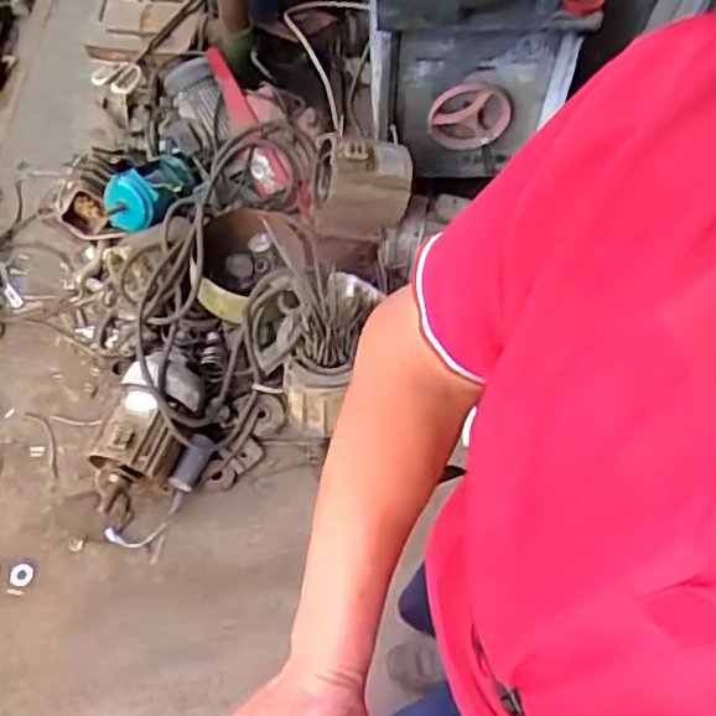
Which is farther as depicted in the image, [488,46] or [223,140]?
[223,140]

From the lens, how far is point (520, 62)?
5.116 feet

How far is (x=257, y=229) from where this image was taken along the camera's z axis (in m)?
1.671

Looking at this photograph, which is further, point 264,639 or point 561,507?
point 264,639

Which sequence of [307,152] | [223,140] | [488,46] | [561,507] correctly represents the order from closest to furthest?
[561,507]
[488,46]
[223,140]
[307,152]

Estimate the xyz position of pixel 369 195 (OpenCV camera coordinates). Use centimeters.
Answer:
(2.3, -32.2, 148.6)

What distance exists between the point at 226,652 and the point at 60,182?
1.134 m

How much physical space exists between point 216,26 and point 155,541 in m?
1.228

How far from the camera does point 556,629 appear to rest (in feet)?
1.283

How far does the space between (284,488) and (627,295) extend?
1367mm

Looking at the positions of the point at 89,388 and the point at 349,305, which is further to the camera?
the point at 89,388

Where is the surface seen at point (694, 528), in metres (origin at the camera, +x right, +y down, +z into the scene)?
(0.123, 0.062, 0.274)

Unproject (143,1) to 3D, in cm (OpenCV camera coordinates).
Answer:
(-55.8, -92.5, 195.0)

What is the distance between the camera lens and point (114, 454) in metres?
1.429

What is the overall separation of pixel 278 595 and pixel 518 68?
118.6cm

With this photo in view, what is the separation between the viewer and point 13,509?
1534 mm

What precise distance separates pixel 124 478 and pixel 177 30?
110.9 cm

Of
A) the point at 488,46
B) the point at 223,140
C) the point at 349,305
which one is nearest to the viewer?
the point at 349,305

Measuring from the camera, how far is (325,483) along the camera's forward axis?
53.3 centimetres

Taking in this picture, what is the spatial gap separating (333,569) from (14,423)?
1.326 m

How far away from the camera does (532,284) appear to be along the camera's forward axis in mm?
326

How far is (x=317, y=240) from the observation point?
153.1 cm

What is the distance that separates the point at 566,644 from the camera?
0.389 m
